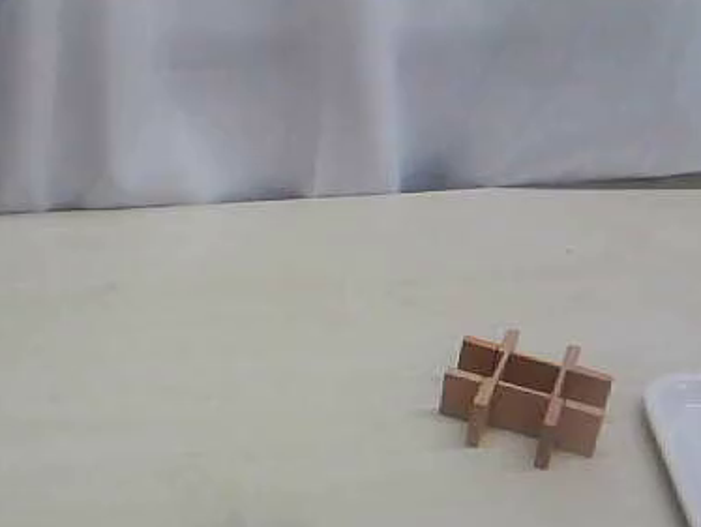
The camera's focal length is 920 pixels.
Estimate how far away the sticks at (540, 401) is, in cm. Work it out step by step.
Actual size ≈ 7.6 cm
Edges: (445, 372), (603, 420)
Size in pixels = sqrt((603 - 445)^2 + (420 - 372)^2) = 165 px
Distance from the camera = focal length * actual size / size in pixels = 920 * 7.6 / 165 = 42.4 cm
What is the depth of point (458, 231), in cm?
62.5
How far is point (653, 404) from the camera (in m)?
0.452
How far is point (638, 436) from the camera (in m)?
0.438
